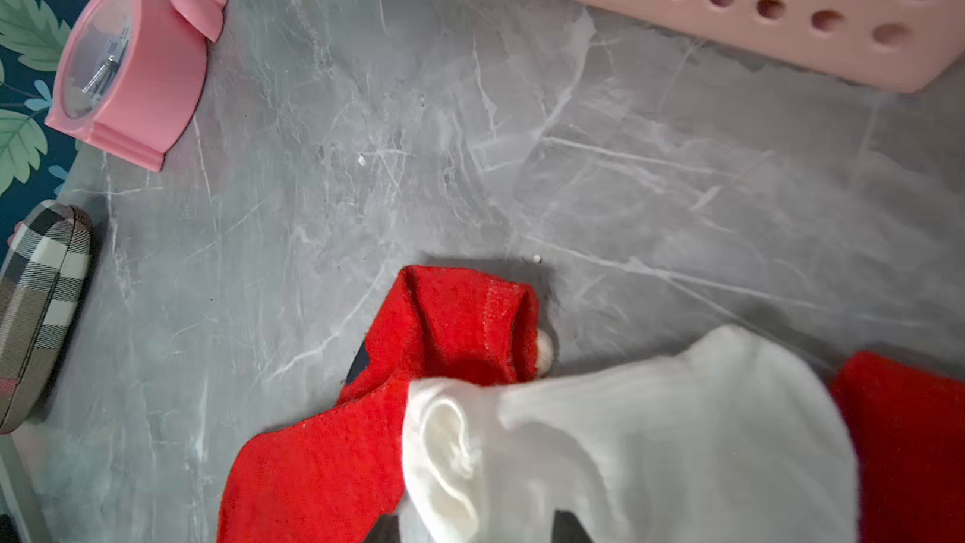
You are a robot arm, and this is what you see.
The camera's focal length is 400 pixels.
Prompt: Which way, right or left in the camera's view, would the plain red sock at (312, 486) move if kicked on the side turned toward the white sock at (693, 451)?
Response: left

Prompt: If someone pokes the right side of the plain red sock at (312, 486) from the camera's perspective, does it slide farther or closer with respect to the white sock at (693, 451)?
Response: farther

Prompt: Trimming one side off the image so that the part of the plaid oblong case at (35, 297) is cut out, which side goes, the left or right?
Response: left

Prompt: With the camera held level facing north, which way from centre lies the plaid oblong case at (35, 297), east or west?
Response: west

